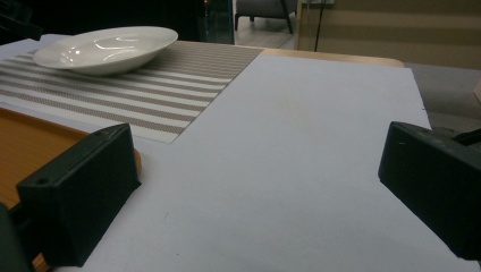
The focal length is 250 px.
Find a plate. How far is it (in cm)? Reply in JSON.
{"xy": [104, 48], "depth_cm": 44.9}
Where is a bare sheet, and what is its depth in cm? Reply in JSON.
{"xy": [295, 147], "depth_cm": 21.8}
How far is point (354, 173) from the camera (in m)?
0.19
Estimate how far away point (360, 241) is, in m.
0.14
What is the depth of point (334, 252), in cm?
14.1
